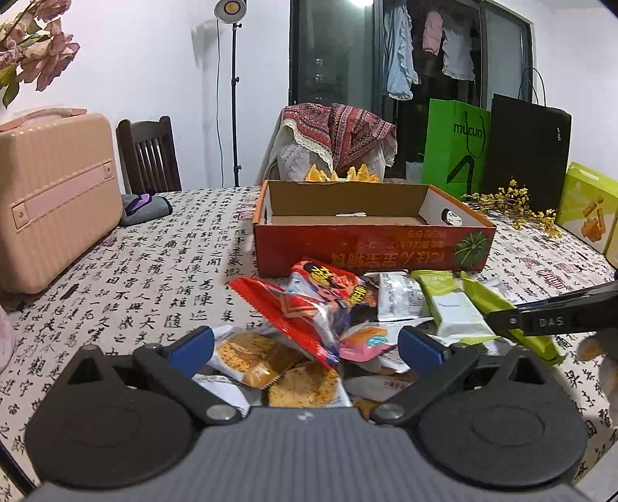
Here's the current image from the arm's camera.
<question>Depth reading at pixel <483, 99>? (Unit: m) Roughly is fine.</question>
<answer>roughly 1.93 m</answer>
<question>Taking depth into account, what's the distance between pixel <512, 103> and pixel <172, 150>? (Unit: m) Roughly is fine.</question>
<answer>roughly 1.24 m</answer>
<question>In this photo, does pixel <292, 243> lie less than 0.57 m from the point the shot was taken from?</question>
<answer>yes</answer>
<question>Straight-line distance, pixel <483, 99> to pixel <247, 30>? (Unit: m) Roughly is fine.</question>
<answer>roughly 2.02 m</answer>
